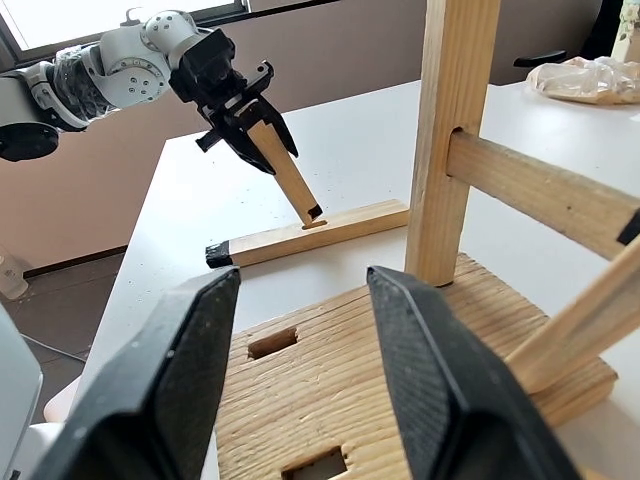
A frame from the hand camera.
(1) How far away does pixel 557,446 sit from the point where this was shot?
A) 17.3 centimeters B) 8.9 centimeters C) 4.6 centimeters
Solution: C
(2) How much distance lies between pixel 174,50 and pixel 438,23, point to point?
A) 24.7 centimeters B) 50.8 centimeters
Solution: A
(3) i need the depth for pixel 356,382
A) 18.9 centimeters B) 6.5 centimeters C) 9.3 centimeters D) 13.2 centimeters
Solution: A
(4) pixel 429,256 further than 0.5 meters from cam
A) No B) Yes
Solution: A
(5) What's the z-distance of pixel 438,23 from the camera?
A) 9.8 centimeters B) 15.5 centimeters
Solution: B
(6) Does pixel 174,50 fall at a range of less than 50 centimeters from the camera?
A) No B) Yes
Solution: B
